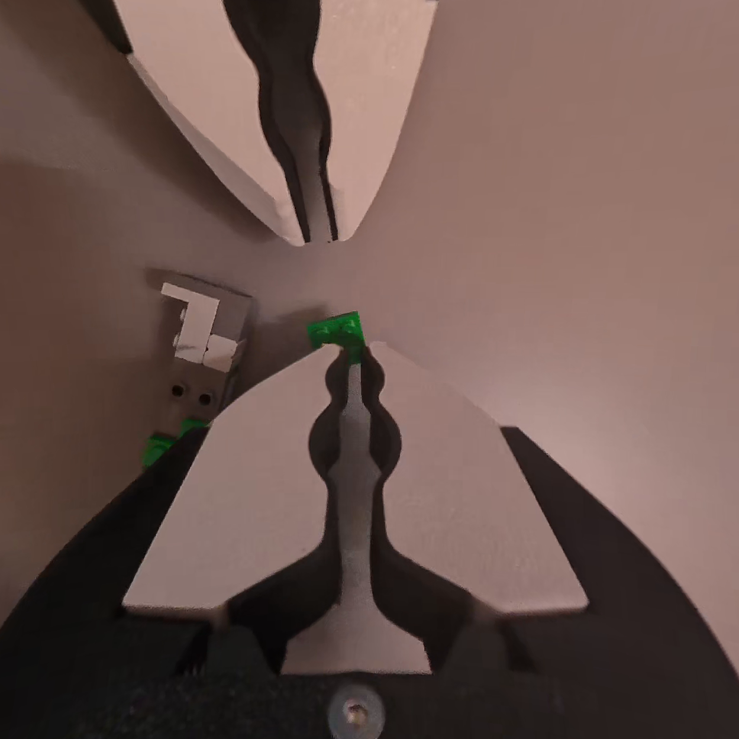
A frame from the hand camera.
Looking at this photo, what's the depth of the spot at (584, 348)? 0.173 m.
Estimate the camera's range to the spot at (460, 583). 0.066 m.
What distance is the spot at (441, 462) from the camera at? 0.087 m.
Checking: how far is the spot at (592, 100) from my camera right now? 0.171 m.
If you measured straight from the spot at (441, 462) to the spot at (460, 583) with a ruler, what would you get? 0.024 m.
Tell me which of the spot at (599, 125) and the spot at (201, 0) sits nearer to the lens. The spot at (201, 0).
